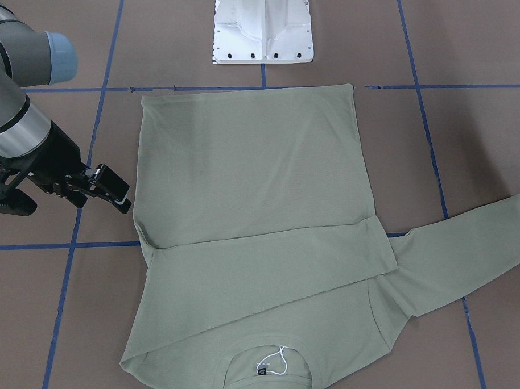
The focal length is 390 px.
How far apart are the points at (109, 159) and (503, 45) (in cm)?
108.4
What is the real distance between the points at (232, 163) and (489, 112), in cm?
66.5
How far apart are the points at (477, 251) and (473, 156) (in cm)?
23.6
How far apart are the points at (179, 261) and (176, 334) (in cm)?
14.0
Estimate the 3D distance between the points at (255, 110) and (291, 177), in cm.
20.5
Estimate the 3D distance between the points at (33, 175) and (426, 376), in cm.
73.2
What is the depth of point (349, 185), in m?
0.892
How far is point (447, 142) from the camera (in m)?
0.959
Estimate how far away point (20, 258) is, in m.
0.793
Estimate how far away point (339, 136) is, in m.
0.939
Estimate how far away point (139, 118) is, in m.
0.938
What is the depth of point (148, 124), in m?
0.931
